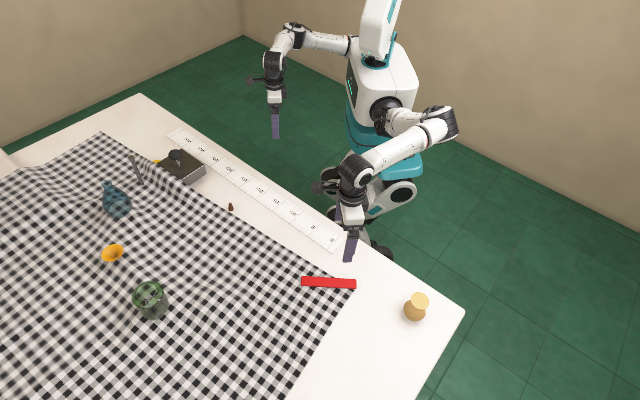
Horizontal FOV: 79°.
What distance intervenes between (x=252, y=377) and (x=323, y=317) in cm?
26.2

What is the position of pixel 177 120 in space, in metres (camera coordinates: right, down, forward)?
(-0.634, -0.353, 1.733)

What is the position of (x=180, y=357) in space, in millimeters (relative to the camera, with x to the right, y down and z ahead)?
(-387, 437, 1081)

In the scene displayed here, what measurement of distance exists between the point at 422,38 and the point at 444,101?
1.519 feet

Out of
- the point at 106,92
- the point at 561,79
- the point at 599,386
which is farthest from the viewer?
the point at 106,92

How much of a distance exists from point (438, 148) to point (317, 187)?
2.167 metres

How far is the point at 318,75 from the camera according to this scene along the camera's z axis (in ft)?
11.081

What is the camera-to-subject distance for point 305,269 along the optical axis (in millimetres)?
1286

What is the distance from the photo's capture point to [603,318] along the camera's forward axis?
205.6cm

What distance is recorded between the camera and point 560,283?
2.178 m

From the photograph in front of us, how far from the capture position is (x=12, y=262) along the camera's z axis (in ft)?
4.048

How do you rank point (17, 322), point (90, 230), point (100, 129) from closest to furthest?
point (17, 322) < point (90, 230) < point (100, 129)

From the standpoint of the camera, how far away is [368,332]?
116.3 centimetres

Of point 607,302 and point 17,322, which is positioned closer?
point 17,322

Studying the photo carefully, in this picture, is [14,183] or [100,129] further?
[100,129]

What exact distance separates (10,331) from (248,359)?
673 millimetres

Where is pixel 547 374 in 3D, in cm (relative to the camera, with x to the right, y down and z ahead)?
(107.9, 82.7, 184.9)

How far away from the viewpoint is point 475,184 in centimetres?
264.0

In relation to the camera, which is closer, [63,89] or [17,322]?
[17,322]

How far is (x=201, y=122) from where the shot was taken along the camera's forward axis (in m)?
2.872

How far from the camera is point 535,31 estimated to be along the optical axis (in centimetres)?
217.8

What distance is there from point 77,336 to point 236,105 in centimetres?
223.2

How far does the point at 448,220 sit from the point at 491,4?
1277 millimetres
